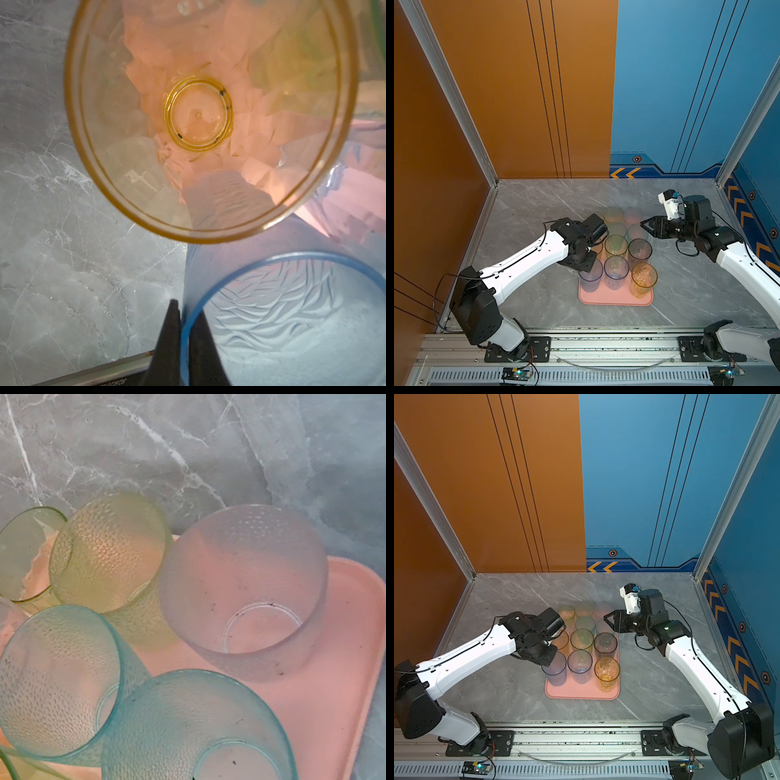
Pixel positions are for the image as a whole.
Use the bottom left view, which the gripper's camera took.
> What's the depth to the salmon-pink tray at pixel column 366, row 677?
1: 30.0 cm 2: 14.7 cm
1: 30.0 cm
> closer to camera: the spot at column 344, row 673 or the spot at column 96, row 397?
1: the spot at column 344, row 673 2: the spot at column 96, row 397
1: the spot at column 344, row 673
> how far behind the spot at column 286, row 553, depth-wise, is the spot at column 266, row 469?
1: 14.5 cm 2: 21.3 cm
1: 14.5 cm
